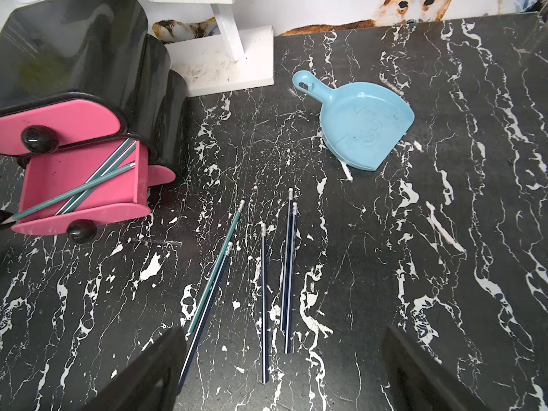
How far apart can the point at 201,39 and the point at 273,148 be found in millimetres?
329

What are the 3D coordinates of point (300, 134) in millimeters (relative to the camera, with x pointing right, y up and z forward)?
(46, 116, 401)

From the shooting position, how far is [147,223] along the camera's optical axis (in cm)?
39.3

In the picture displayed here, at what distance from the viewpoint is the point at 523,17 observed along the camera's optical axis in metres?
0.403

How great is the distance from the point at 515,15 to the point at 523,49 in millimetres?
85

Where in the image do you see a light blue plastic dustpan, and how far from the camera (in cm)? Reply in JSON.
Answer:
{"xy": [364, 123], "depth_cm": 37.8}

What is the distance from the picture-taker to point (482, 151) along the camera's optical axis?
12.88 inches

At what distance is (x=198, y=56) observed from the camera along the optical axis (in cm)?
50.6

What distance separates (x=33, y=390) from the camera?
328 millimetres

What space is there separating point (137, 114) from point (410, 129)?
405 millimetres

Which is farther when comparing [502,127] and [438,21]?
[438,21]

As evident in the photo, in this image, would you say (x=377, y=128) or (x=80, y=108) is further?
(x=377, y=128)

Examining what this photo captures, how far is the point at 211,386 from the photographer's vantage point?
0.287 metres

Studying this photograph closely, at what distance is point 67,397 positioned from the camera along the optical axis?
316 millimetres

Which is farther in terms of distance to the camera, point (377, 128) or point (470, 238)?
point (377, 128)

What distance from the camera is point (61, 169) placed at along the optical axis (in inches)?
13.65

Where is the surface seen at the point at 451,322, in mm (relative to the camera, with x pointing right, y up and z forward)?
(210, -128, 260)

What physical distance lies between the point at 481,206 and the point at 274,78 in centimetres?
40.1
